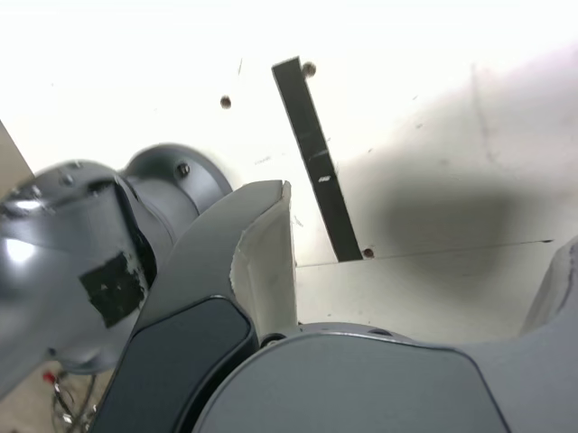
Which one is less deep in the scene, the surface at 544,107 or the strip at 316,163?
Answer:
The surface at 544,107 is closer.
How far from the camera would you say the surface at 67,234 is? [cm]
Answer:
It's 18cm away.
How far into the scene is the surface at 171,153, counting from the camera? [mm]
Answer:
265mm, roughly.
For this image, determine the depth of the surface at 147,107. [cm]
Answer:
27cm or so.
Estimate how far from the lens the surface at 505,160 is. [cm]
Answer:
Around 20cm.
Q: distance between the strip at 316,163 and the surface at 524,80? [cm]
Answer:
13cm
